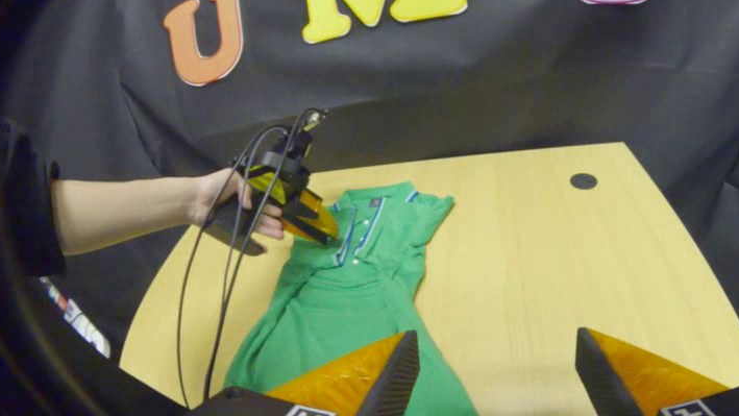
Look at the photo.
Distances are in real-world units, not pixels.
I'd like to know the distance between point x=708, y=147 and point x=418, y=399. -> Approximately 836 mm
Tell which is farther away: point x=478, y=21 or point x=418, y=399. -> Point x=478, y=21
How far is point x=646, y=319 from where the picture was taken? -> Approximately 280 mm
